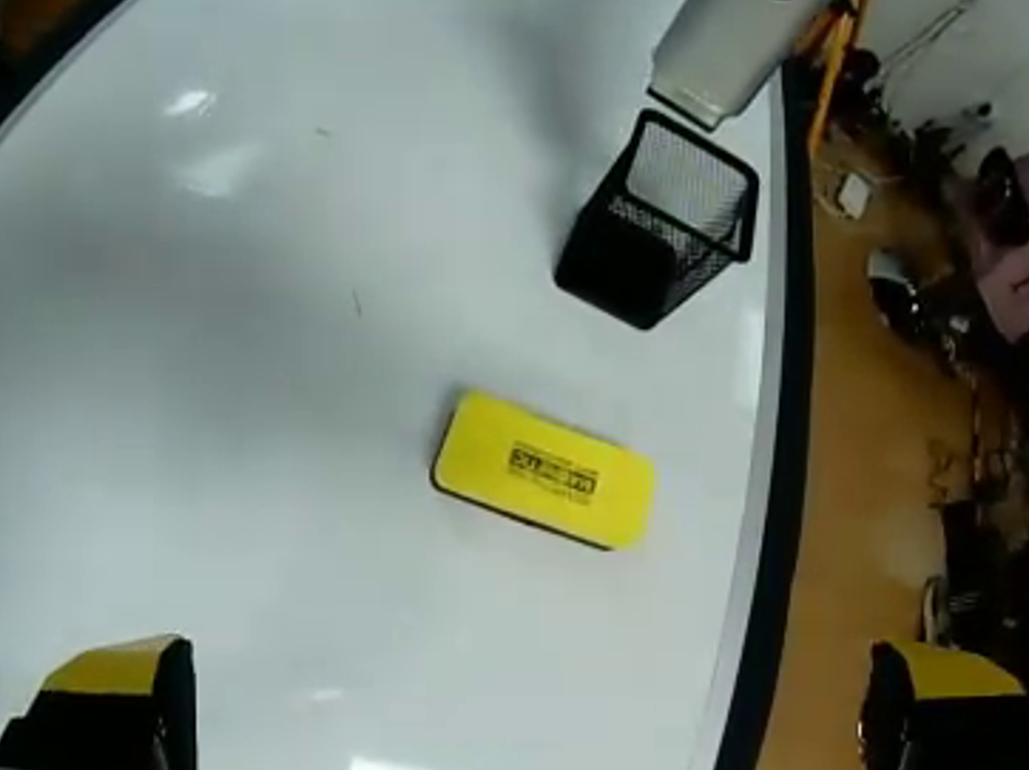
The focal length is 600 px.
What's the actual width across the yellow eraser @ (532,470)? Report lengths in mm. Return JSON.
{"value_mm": 52}
